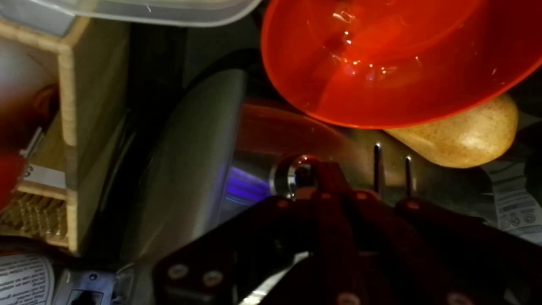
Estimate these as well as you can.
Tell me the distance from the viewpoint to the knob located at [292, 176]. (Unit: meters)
The camera is 0.177 meters from the knob located at [292, 176].
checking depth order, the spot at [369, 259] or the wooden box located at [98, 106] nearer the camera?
The spot at [369, 259] is nearer the lens.
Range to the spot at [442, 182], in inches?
It's 9.8 inches away.
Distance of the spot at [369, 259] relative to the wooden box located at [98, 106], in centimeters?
About 18.5 centimeters, straight-line.
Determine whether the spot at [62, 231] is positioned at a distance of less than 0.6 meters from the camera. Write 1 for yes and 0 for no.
1
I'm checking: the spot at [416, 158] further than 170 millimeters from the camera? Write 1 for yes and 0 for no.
1
